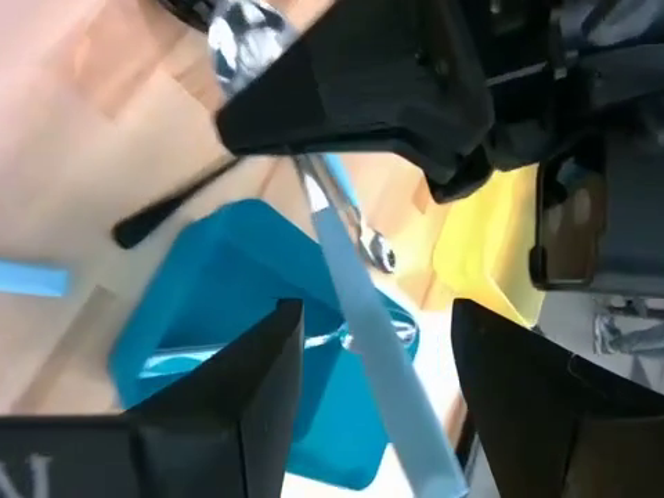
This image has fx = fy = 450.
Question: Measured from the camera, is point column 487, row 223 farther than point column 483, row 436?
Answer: yes

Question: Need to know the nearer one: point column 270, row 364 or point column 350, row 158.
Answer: That's point column 270, row 364.

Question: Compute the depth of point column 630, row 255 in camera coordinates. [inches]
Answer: The camera is 4.6 inches from point column 630, row 255.

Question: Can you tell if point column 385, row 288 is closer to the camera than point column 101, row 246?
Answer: no

